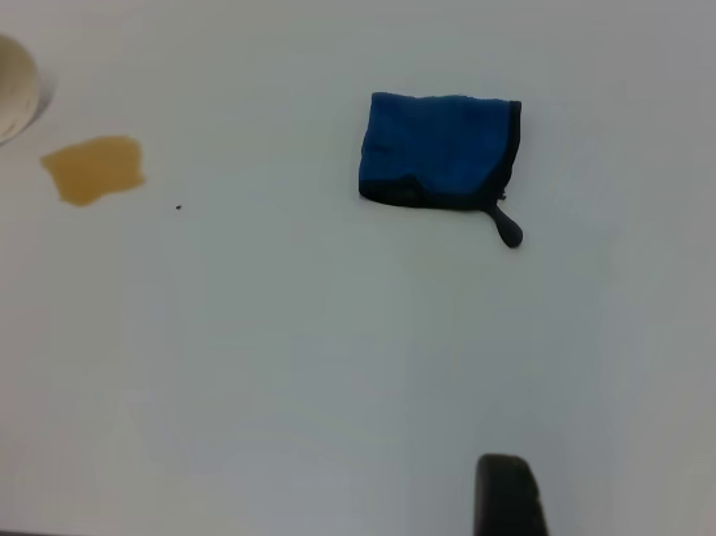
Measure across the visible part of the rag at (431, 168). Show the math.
Real span ≈ 11.3 cm
Edge pixels: (360, 165), (511, 173)
Span in the image = √((511 − 360)² + (173 − 165)²) = 151 px
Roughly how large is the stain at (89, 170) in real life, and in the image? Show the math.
Real span ≈ 6.9 cm
Edge pixels: (54, 184), (141, 152)
Span in the image = √((141 − 54)² + (184 − 152)²) = 93 px
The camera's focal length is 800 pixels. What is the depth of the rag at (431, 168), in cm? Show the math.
Depth = focal length × real span ÷ span in the image = 800 × 11.3 ÷ 151 = 59.9 cm
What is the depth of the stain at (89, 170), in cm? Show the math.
Depth = focal length × real span ÷ span in the image = 800 × 6.9 ÷ 93 = 59.4 cm
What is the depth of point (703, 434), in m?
0.499
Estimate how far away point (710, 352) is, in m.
0.529
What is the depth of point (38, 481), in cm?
48.6
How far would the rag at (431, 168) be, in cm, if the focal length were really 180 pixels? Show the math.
Depth = focal length × real span ÷ span in the image = 180 × 11.3 ÷ 151 = 13.5 cm
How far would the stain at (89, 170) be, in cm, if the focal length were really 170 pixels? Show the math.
Depth = focal length × real span ÷ span in the image = 170 × 6.9 ÷ 93 = 12.6 cm
